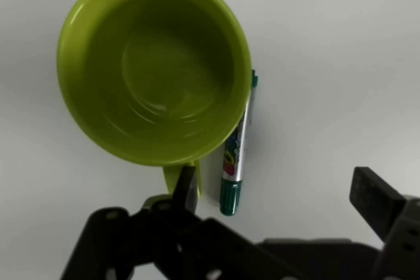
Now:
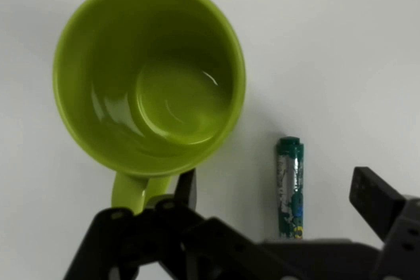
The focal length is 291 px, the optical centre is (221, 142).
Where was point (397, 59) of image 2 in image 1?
[378, 13]
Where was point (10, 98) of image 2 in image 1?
out of view
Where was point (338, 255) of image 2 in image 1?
on the gripper
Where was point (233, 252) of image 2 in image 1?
on the gripper
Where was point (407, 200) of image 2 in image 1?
on the gripper
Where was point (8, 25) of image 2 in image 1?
out of view
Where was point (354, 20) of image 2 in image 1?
out of view
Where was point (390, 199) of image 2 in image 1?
on the gripper
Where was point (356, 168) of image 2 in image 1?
on the gripper
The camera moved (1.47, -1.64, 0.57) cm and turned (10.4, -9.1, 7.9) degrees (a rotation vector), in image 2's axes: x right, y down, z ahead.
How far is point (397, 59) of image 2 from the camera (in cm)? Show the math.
Match in image 1: (378, 13)
Lens distortion: small
Without the rotation = (378, 13) rotated by (-10.4, 9.1, -7.9) degrees = (412, 39)
Shift in y = 39 - 59 = -20 px
Pixels from centre = 39 - 142 = -103 px
Depth = (focal length * move down - pixels from centre * move ahead) / shift = (291 * (-1.64) - (-103) * 0.57) / (-20) = (-477.24 - (-58.71)) / (-20) = -418.53 / (-20) = 20.9 cm
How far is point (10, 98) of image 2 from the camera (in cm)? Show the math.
Match in image 1: out of view, so can't triangulate
Depth by eye ≈ 23.2 cm
